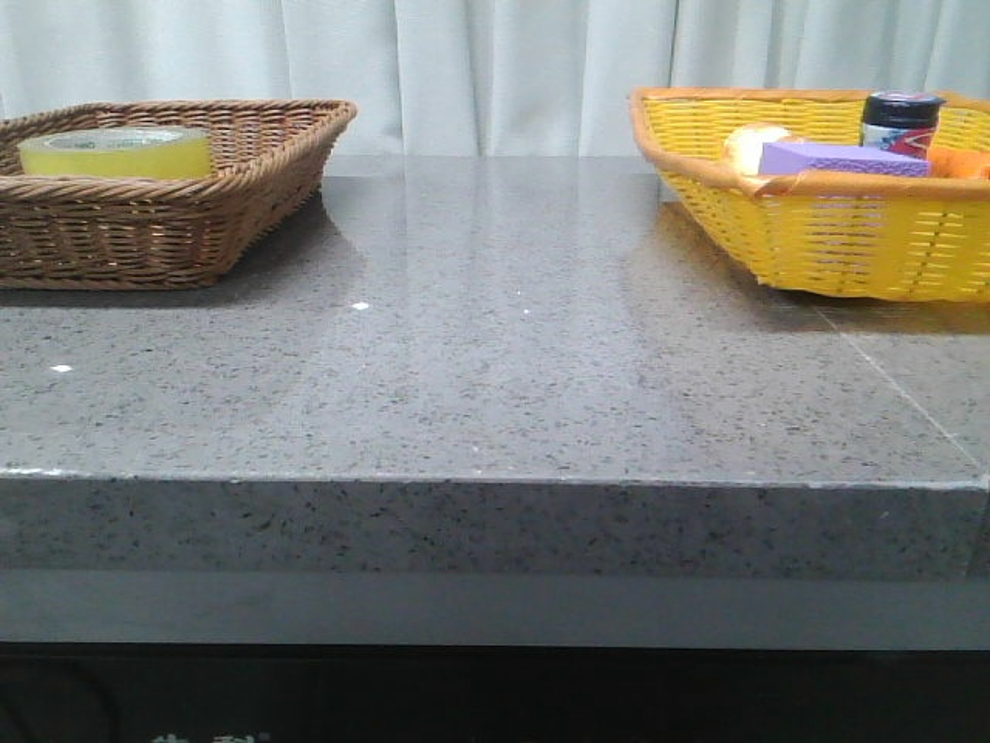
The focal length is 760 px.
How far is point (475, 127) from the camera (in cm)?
82.7
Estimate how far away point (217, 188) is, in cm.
36.8
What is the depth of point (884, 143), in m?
0.532
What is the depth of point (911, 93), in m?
0.836
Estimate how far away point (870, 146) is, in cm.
54.3
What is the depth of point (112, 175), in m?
0.453
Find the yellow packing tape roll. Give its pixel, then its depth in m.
(109, 152), 0.525 m
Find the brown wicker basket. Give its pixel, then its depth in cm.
(58, 232), 38.1 cm
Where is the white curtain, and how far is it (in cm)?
(419, 78), 79.8 cm
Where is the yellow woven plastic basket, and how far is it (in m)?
(876, 237), 0.342 m
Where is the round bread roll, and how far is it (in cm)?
(743, 149), 58.6 cm
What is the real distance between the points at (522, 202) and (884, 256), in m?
0.545
